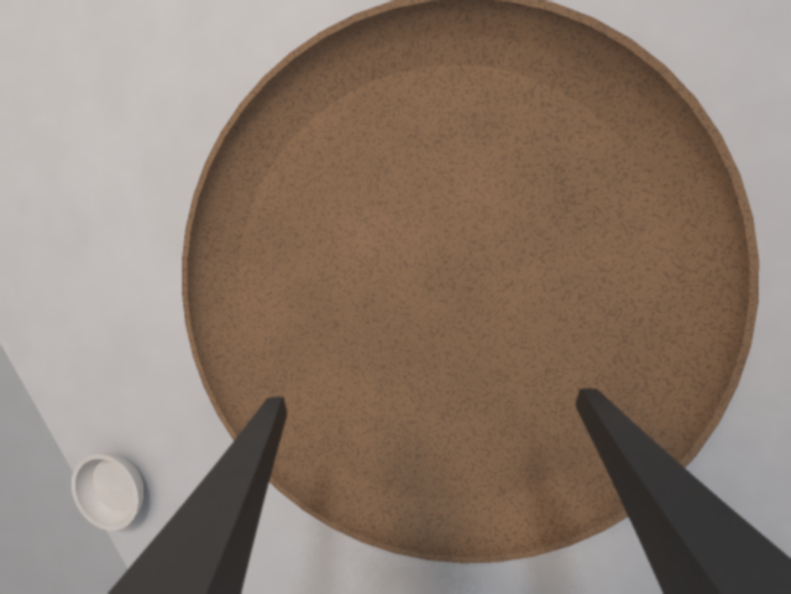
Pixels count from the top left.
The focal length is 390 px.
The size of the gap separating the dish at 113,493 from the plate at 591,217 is 8.8 centimeters.
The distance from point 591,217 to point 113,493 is 33.5 centimeters.
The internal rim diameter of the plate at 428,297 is 26.1 centimeters.
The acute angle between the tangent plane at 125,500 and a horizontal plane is 0 deg.
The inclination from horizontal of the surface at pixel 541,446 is 0 deg.
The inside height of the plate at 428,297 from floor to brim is 1.7 centimeters.
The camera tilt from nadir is 13 deg.
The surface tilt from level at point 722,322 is 45 deg.
